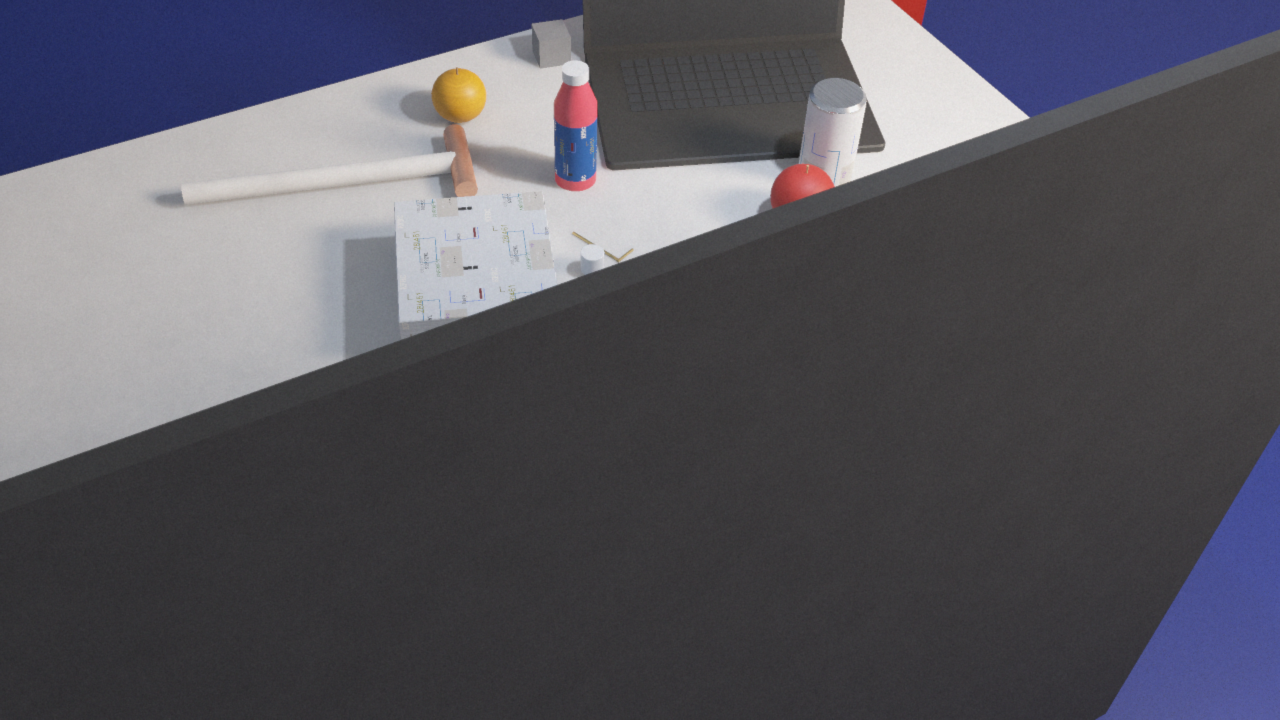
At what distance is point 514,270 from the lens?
55.68 inches

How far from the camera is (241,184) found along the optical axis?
61.03 inches

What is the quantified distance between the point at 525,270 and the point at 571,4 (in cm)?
206.2

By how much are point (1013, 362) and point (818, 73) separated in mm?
757

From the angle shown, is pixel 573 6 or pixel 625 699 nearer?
pixel 625 699

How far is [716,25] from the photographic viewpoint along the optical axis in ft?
5.82

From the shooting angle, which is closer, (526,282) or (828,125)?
(526,282)

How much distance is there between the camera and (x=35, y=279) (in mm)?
1467

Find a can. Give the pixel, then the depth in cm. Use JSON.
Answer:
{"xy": [833, 127], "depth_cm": 153.8}

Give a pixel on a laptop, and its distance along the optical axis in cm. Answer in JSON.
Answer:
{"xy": [712, 78], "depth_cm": 173.7}

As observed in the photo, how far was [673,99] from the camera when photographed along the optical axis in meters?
1.71

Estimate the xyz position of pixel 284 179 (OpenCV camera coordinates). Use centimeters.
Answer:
(-41.5, -21.1, 155.9)

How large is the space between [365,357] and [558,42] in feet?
3.54

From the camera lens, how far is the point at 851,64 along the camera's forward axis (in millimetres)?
1770

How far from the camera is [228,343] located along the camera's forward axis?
1.41 metres

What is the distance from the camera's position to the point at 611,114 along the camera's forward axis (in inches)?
66.15

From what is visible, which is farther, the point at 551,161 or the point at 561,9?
the point at 561,9

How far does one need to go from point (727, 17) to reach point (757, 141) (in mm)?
219

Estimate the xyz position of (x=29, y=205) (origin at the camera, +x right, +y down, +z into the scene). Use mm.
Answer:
(-708, -179, 1548)
